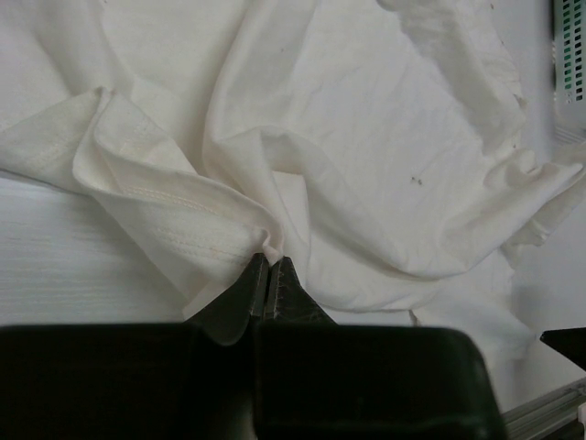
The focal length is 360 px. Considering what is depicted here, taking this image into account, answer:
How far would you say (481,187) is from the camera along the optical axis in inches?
15.21

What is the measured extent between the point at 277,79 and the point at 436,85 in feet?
0.632

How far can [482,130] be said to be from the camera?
0.391 meters

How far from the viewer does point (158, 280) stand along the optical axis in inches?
7.81

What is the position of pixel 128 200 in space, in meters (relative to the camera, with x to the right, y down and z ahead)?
(-0.068, -0.010, 0.154)

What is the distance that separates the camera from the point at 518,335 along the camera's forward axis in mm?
418

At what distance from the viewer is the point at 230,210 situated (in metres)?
0.164

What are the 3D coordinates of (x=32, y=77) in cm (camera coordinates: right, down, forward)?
(-11.9, -6.9, 16.7)

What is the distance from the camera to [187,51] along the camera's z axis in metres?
0.210

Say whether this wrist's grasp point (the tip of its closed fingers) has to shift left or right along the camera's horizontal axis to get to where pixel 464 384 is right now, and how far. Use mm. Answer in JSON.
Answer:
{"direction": "right", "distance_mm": 21}

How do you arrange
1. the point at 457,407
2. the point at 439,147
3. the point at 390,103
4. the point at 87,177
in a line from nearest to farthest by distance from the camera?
the point at 457,407 < the point at 87,177 < the point at 390,103 < the point at 439,147

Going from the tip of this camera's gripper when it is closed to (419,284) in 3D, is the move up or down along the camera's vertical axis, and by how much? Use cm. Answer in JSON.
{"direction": "down", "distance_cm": 3.7}

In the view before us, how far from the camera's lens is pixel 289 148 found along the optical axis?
0.215 m

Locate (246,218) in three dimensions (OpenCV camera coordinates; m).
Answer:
(-0.018, -0.002, 0.165)

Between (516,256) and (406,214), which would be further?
(516,256)

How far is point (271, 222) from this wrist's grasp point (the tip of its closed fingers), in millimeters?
22

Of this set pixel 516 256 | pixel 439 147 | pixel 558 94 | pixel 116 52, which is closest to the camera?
pixel 116 52

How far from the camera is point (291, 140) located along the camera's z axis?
0.215 metres

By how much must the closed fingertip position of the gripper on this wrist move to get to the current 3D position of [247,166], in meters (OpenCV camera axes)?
(-0.014, -0.046, 0.036)

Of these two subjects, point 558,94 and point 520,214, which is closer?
point 520,214

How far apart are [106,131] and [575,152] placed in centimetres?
42.4

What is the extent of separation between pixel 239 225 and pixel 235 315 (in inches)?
2.98

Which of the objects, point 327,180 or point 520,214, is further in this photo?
point 520,214

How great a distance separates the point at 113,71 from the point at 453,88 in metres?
0.323

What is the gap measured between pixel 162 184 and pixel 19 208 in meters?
0.068

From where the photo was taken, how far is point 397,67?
31.7 centimetres

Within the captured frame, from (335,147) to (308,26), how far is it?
0.282ft
